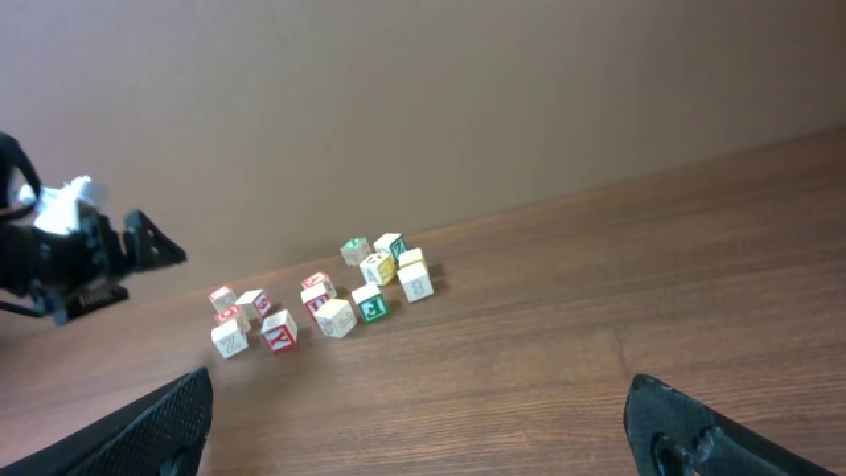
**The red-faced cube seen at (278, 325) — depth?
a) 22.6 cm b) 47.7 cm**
b

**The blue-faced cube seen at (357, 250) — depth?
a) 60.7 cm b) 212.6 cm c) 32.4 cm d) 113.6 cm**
a

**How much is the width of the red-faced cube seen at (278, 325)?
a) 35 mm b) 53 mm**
a

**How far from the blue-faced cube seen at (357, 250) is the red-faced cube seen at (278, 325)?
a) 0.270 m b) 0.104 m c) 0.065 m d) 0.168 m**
d

